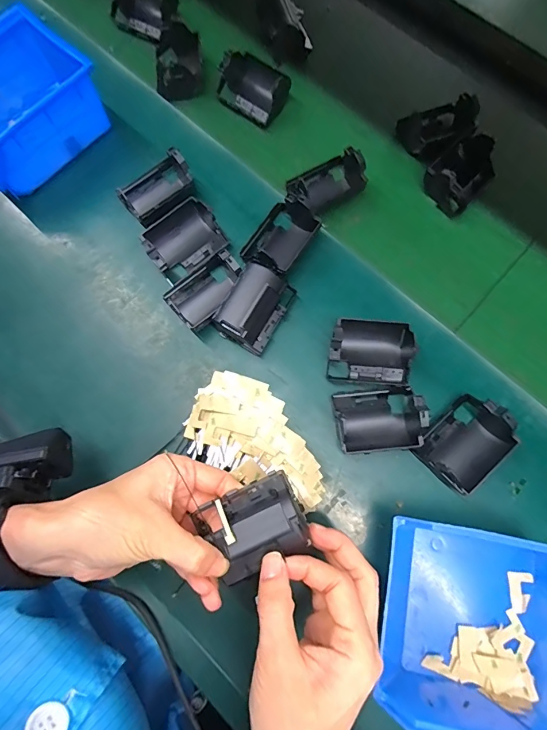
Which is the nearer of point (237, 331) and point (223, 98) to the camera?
point (237, 331)

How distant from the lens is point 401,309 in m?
0.366

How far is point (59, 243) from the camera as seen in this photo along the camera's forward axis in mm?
394

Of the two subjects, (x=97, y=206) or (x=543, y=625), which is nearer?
(x=543, y=625)

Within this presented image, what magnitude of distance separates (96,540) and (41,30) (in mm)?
474

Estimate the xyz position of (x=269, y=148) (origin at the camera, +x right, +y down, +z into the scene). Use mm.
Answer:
(-5, -234, 421)

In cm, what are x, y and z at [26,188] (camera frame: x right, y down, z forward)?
(-25.3, -18.0, 39.9)

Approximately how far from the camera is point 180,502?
275mm

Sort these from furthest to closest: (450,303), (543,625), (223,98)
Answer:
(223,98) → (450,303) → (543,625)

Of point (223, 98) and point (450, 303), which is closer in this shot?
point (450, 303)

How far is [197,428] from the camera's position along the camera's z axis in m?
0.336

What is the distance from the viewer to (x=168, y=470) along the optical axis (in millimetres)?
263

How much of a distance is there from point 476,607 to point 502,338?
0.237 metres

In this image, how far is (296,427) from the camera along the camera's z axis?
1.133 feet

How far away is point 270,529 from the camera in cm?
24.9

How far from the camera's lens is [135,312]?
0.373m

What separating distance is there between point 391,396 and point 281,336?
11.3 centimetres

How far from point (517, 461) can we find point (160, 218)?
1.274ft

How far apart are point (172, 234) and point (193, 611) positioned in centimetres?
33.0

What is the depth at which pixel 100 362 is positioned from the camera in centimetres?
36.5

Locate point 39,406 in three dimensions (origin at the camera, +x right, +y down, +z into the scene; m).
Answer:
(-0.214, 0.038, 0.358)

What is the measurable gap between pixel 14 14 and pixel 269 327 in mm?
372

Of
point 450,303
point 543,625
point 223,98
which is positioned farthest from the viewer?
point 223,98
